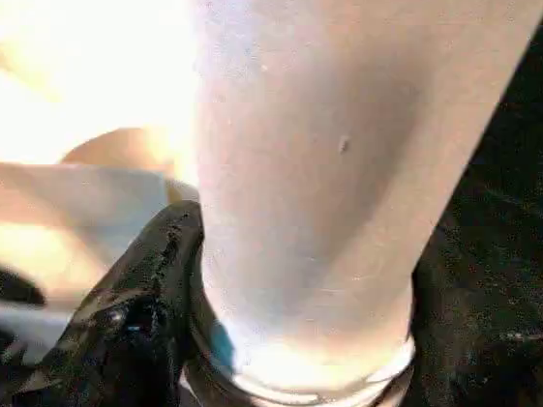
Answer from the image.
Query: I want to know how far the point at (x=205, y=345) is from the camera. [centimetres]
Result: 8 cm
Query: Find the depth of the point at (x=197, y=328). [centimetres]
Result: 8 cm
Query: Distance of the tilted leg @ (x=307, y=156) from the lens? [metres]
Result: 0.05 m
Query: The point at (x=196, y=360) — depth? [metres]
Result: 0.08 m
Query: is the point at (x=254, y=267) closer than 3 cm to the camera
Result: No
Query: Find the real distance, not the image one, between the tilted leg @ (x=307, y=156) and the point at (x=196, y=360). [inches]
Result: 2 in
